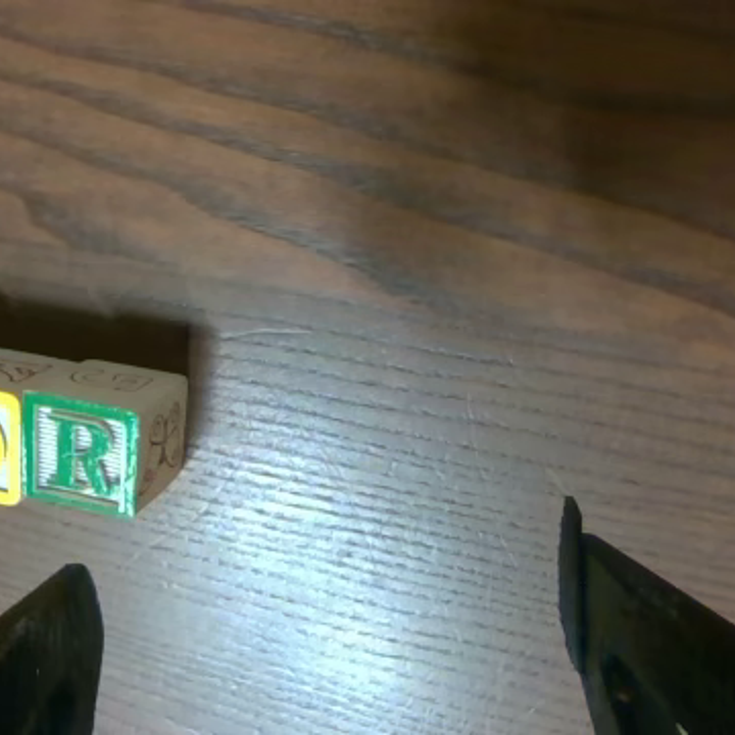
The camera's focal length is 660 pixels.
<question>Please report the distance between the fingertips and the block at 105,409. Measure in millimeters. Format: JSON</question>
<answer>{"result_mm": 77}</answer>
